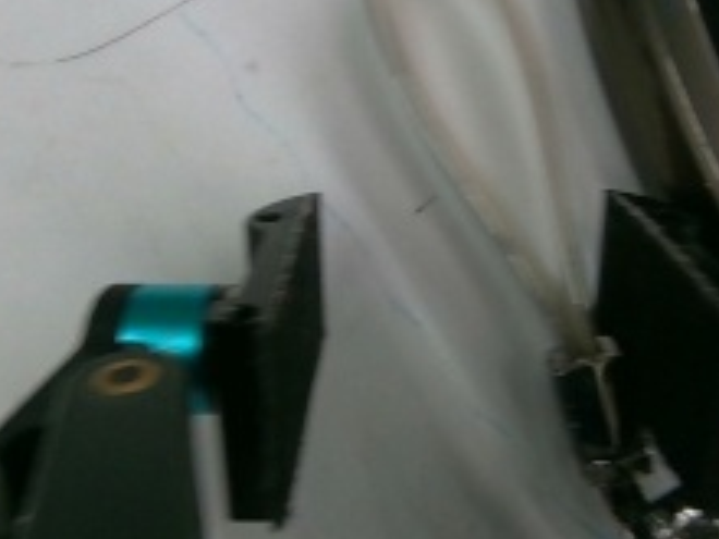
> Need depth of the point at (233, 334) from the camera. (in meters)
About 0.069 m from the camera.
> How far is the point at (390, 455) from where the picture was taken, in meters?
Estimated at 0.104 m.
> From the viewpoint of this shot, is the point at (632, 527) under 0.05 m away? (Y/N)
N
> Looking at this photo, what's the depth of the point at (390, 360), in meters?
It's roughly 0.107 m from the lens.
> So how far away from us is the point at (361, 181) in this picture, in meters?
0.114 m from the camera.
> 0.2 m: is the point at (24, 164) farther than that from the camera? (Y/N)
N
> Find the real distance, not the image one, between the point at (390, 360) and the point at (24, 164). (in meters)
I get 0.067 m.
